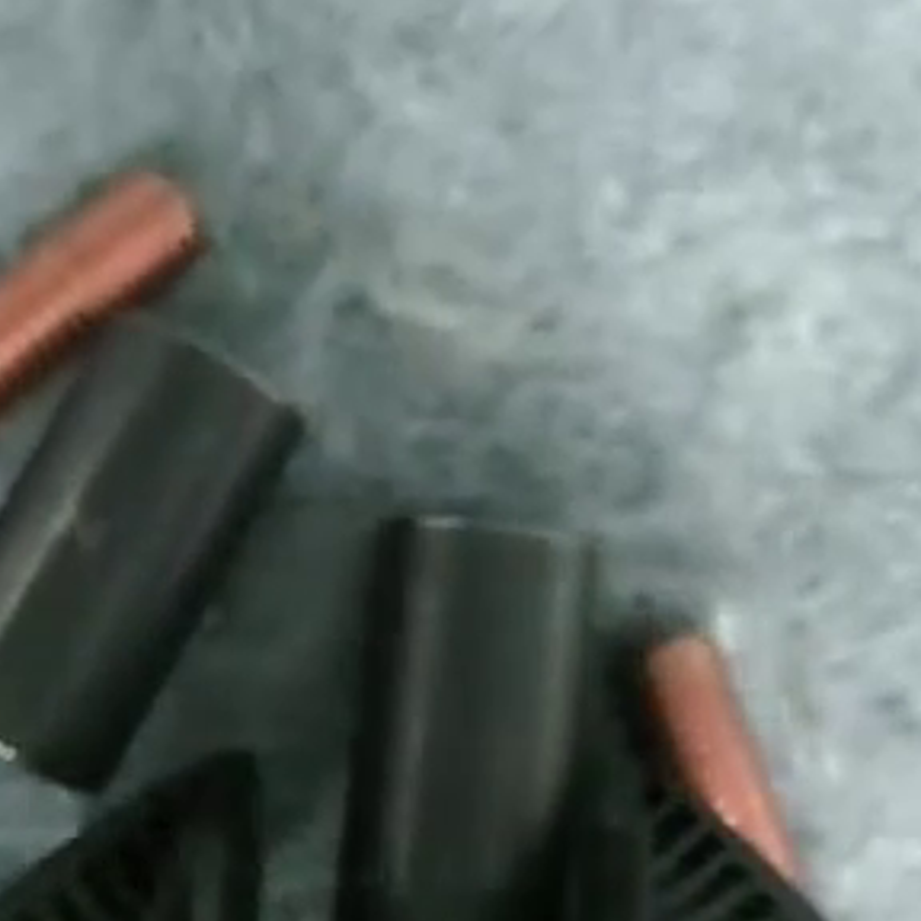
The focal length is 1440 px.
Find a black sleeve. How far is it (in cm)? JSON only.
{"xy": [468, 743], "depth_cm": 11.0}
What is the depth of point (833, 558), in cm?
12.4
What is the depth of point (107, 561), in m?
0.105
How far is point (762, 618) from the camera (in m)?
0.122
